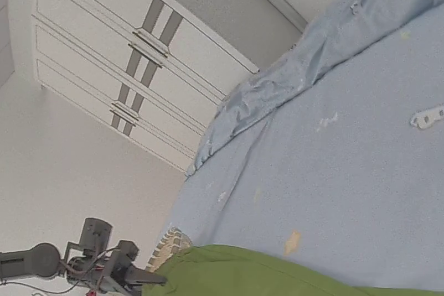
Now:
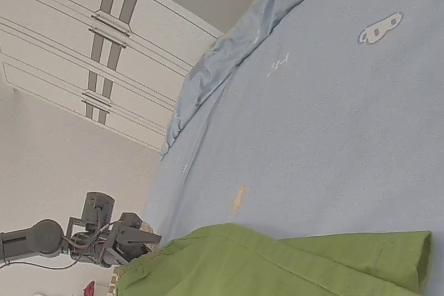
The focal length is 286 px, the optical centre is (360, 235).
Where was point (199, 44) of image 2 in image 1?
[234, 76]
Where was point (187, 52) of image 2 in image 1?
[221, 81]
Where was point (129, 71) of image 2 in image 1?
[162, 90]
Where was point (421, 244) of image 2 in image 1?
out of view
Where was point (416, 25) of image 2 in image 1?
out of view
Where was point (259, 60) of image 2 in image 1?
[305, 110]
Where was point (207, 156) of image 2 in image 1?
[251, 192]
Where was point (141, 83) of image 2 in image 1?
[172, 103]
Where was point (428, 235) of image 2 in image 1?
out of view
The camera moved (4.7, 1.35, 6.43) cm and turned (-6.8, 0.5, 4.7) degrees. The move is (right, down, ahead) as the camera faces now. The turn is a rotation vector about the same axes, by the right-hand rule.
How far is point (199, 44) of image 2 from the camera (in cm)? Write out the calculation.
Same point in image 1: (234, 76)
Lens distortion: too large to triangulate
Estimated depth ≈ 114.7 cm
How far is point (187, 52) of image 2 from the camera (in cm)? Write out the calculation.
Same point in image 1: (221, 81)
Lens distortion: too large to triangulate
Estimated depth ≈ 118.9 cm
